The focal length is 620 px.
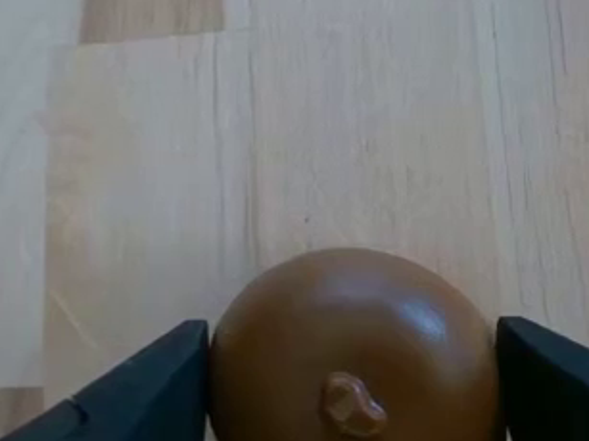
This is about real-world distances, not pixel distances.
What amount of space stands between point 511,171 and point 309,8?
0.050 meters

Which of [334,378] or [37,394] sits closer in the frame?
[334,378]

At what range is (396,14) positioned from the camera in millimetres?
120

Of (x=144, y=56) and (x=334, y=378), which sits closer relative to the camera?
(x=334, y=378)

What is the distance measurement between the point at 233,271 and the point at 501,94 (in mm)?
60

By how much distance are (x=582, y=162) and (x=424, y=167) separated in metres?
0.028

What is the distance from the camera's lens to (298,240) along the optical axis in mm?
115

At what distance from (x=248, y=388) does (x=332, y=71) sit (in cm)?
6.3

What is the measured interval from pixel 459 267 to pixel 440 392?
33 millimetres

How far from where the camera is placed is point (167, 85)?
0.406 ft

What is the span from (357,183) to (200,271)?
0.034 meters

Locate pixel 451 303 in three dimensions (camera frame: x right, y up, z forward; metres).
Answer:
(0.023, -0.012, 0.091)

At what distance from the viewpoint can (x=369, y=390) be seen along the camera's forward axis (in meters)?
0.083

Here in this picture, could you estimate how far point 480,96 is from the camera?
0.377 ft

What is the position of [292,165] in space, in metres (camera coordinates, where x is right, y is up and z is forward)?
(0.000, 0.010, 0.118)

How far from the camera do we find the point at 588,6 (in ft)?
0.376

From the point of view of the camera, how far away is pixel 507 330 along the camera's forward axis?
9.8 cm

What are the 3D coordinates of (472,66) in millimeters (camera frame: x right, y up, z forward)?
(33, 29, 116)

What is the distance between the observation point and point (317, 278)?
90 millimetres

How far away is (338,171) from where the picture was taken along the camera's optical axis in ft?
0.382
